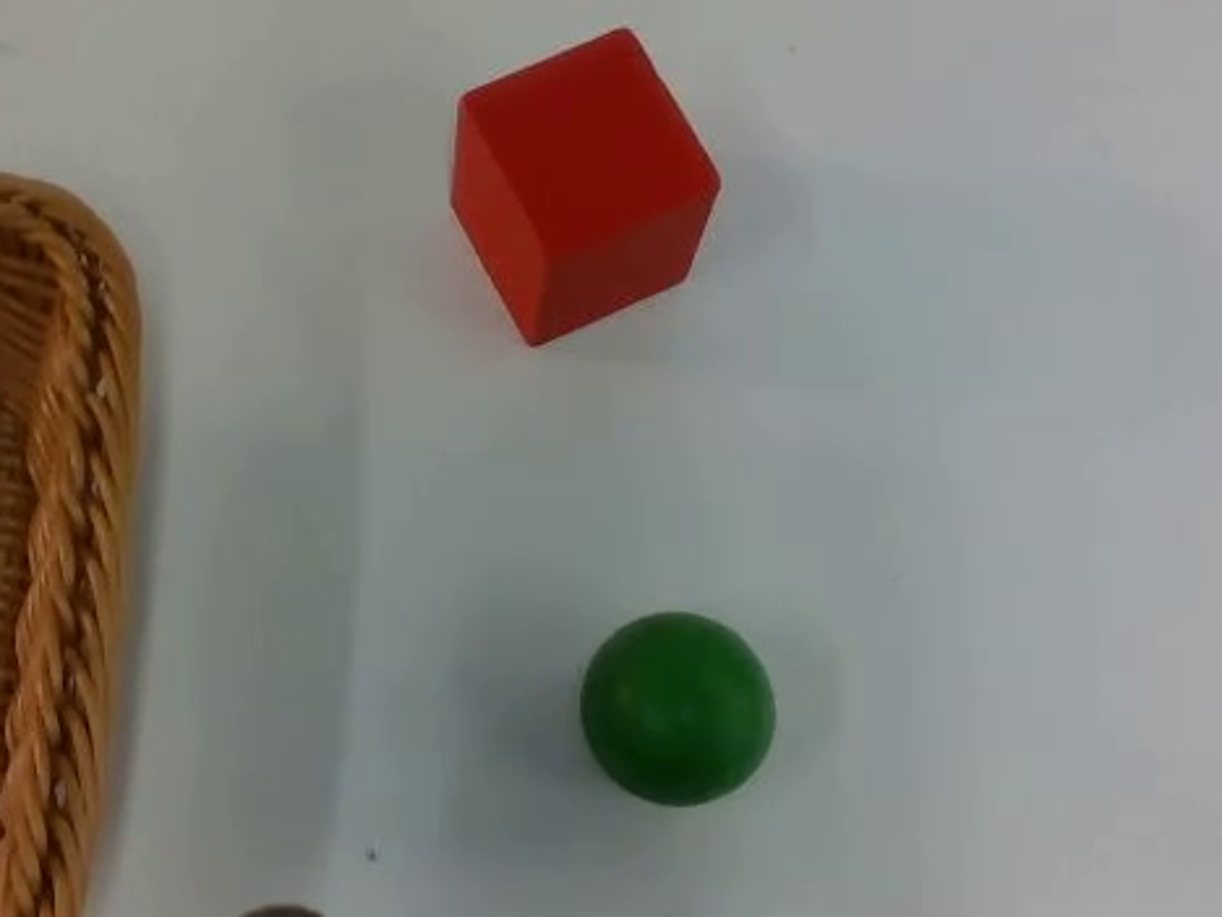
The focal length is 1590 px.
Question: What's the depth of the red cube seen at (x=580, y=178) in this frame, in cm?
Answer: about 38.2 cm

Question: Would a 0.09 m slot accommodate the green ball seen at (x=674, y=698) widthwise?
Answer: yes

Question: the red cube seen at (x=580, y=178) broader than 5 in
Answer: no

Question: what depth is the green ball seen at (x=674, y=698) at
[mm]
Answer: about 348 mm

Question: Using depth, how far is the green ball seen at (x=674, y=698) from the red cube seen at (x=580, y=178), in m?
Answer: about 0.128 m

